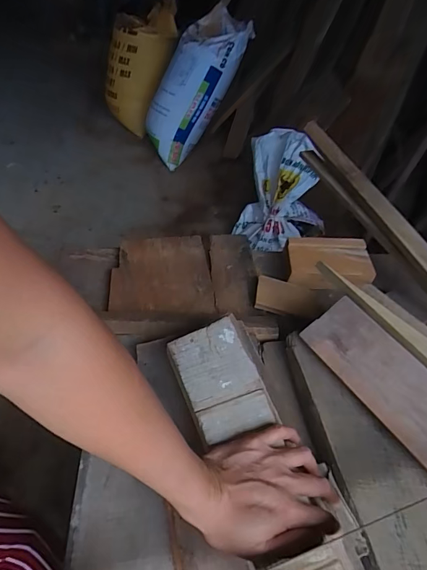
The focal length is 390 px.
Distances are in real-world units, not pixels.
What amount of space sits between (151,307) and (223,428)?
0.825ft

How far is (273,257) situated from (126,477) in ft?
1.422

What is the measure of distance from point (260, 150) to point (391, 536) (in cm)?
144.8

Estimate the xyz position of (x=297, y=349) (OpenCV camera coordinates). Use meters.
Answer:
(0.113, 0.086, 0.520)

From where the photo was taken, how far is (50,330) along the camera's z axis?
0.639ft

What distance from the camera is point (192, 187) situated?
6.092 feet

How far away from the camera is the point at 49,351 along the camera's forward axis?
0.202 m

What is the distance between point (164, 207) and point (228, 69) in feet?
2.530

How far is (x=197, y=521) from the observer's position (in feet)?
1.061

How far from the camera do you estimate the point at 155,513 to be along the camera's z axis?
0.411 meters

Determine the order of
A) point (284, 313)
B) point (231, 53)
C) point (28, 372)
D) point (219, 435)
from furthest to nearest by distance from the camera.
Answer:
point (231, 53)
point (284, 313)
point (219, 435)
point (28, 372)

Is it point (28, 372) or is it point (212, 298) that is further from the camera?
point (212, 298)

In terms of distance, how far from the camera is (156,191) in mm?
1931

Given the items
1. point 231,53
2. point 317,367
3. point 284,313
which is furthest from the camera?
point 231,53

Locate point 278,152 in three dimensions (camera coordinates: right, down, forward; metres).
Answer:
(0.265, -0.538, 1.576)

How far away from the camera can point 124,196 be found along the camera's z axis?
195.1 cm

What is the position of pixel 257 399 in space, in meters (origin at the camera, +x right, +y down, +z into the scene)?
(0.048, 0.127, 0.431)

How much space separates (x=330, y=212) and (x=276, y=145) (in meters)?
0.346

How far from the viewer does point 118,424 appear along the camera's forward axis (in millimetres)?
241

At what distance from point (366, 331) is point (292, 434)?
171mm

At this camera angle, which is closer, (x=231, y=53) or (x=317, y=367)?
(x=317, y=367)

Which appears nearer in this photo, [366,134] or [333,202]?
[333,202]

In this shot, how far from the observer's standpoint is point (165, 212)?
191.1cm
